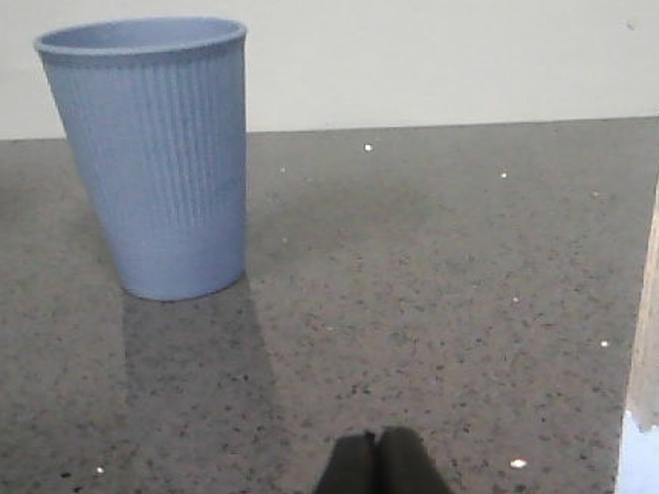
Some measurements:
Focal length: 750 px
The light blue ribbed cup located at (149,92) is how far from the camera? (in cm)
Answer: The depth is 27.2 cm.
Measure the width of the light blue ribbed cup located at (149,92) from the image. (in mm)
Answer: About 66 mm across.
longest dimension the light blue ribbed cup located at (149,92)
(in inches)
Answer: Estimated 4.8 in.
